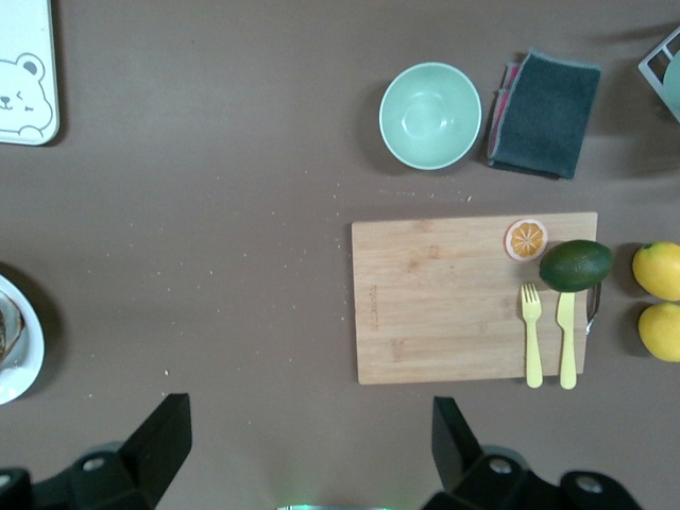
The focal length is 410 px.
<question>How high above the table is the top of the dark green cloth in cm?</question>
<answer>The top of the dark green cloth is 2.6 cm above the table.</answer>
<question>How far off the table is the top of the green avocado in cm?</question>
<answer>Measured up from the table, the highest point of the green avocado is at 8.1 cm.</answer>
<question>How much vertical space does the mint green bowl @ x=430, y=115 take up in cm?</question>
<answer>In this pose, the height of the mint green bowl @ x=430, y=115 is 4.6 cm.</answer>
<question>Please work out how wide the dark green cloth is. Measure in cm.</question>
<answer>For the dark green cloth, the width is 10.4 cm.</answer>
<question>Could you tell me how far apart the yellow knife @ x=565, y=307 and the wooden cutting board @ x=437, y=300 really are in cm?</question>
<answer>The real-world distance between the yellow knife @ x=565, y=307 and the wooden cutting board @ x=437, y=300 is approximately 17.8 cm.</answer>
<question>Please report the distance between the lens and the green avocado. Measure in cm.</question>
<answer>Measured from the camera, the green avocado is 49.3 cm away.</answer>
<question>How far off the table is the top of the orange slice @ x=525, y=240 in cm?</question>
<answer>The top of the orange slice @ x=525, y=240 is 1.9 cm above the table.</answer>
